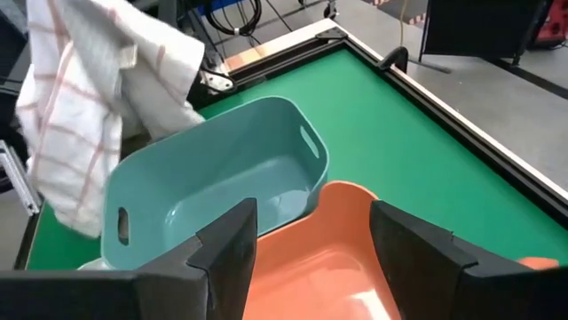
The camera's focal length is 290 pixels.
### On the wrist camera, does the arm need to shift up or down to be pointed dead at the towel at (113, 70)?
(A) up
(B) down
A

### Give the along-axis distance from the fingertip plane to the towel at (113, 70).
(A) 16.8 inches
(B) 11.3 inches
B

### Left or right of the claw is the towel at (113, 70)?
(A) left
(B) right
A

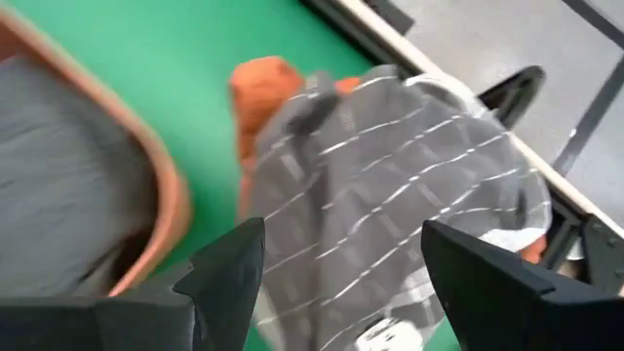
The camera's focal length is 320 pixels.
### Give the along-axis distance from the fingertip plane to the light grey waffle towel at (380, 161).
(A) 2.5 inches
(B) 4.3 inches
B

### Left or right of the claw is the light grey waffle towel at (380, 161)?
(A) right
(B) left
A

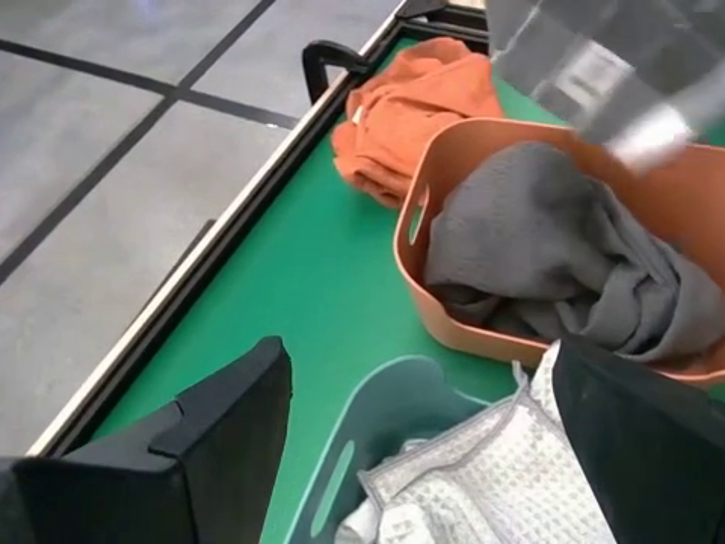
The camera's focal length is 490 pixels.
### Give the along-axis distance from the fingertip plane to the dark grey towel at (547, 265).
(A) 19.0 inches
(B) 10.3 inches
B

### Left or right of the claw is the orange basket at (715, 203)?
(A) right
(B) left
A

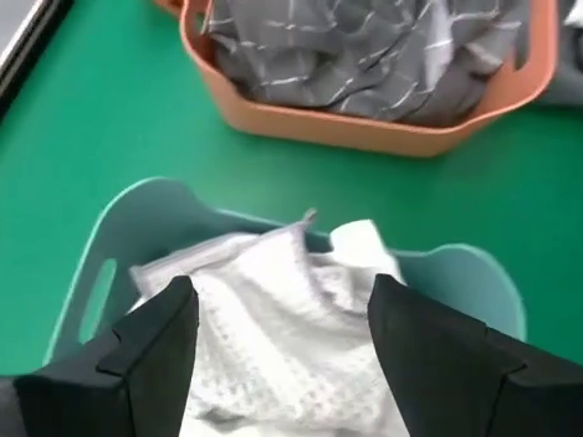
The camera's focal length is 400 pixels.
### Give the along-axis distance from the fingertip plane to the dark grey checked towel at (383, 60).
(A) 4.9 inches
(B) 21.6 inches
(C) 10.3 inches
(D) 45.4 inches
C

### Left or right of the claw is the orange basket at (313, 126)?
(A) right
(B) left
A

